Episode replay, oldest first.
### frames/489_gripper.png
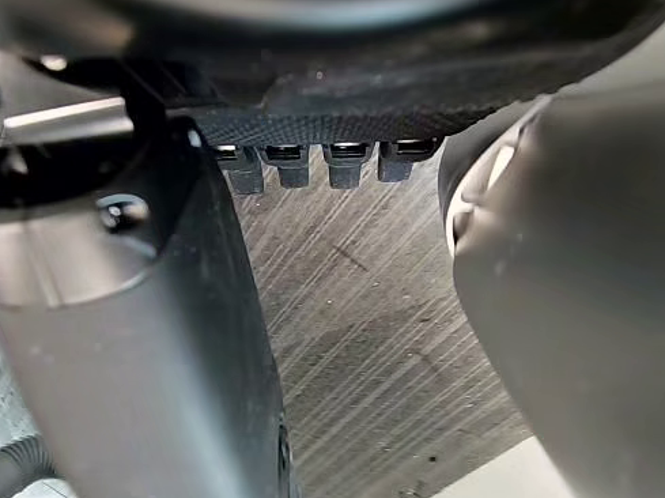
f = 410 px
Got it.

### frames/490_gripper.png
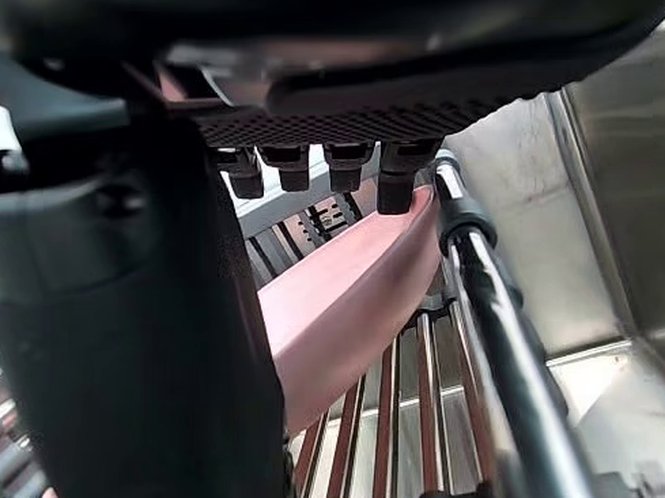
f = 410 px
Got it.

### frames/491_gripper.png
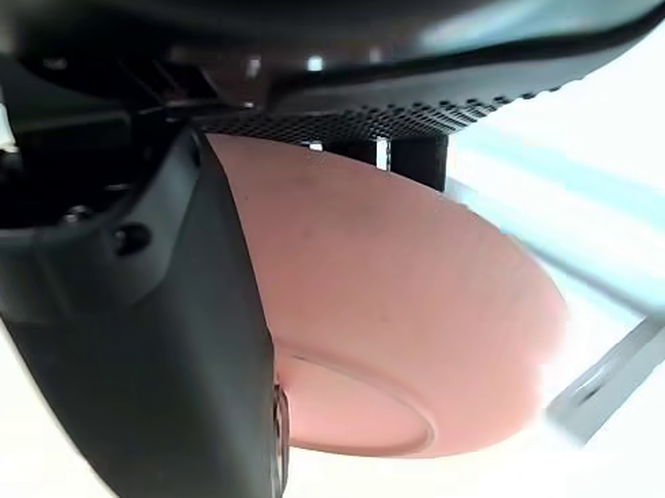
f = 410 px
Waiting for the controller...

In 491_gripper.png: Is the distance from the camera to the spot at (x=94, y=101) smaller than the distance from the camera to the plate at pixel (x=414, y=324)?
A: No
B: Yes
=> B
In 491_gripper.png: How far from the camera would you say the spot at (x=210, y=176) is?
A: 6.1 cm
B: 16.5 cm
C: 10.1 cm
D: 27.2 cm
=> A
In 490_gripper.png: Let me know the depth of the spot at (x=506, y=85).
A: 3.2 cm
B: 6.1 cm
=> B
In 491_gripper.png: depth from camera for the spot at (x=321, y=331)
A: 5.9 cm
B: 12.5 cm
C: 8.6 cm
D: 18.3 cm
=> C
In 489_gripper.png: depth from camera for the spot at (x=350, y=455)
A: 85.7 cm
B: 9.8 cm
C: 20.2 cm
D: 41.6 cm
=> A
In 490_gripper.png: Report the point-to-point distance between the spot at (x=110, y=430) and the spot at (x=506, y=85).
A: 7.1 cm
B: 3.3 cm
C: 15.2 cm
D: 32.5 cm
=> A
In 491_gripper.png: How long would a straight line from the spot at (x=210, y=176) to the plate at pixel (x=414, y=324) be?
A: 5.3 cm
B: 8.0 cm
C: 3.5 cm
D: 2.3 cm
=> A
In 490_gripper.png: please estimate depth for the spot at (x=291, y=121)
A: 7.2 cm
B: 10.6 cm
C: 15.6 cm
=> A
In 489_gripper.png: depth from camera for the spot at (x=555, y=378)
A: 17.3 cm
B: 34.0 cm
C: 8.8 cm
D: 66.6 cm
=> A
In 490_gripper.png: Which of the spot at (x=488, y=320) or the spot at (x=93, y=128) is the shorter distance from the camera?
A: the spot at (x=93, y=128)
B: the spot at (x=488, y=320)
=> A
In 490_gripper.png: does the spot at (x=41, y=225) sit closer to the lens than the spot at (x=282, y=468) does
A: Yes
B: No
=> A
